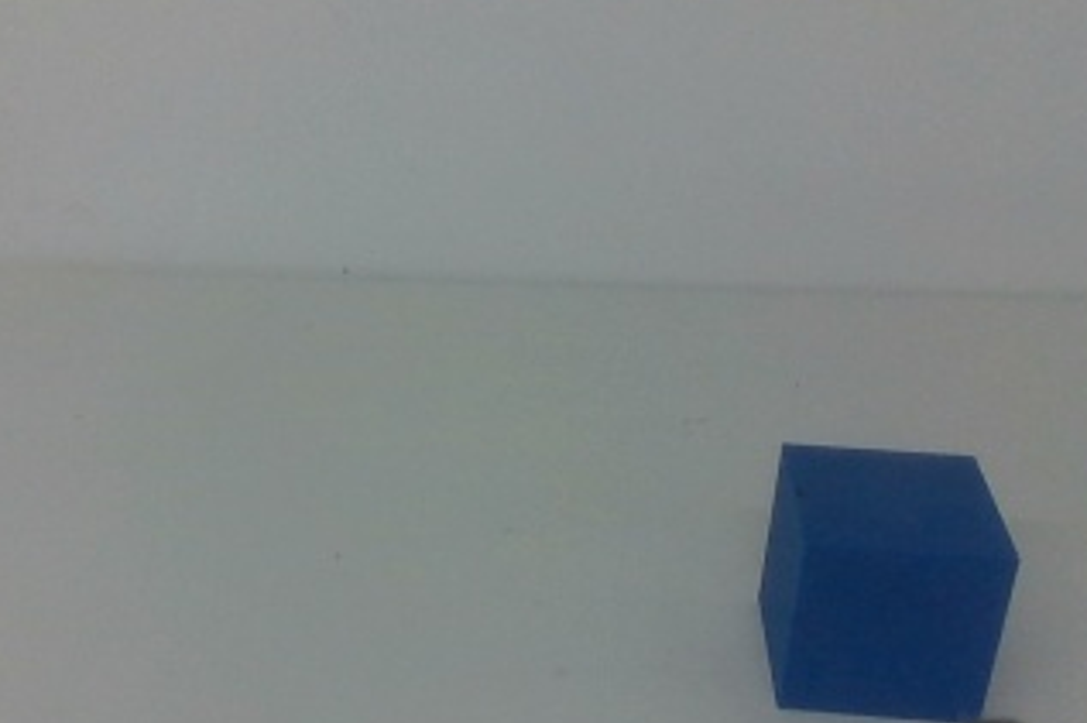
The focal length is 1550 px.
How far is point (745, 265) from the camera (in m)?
0.622
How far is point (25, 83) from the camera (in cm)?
59.2
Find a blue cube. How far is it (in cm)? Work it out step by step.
Position in the image: (889, 584)
Opposite edges: (878, 714), (897, 454)
Size in pixels = √((897 − 878)² + (714 − 454)²) = 261 px
True size ≈ 6.6 cm
Depth = focal length × true size ÷ size in pixels = 1550 × 6.6 ÷ 261 = 39.2 cm
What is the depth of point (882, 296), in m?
0.628
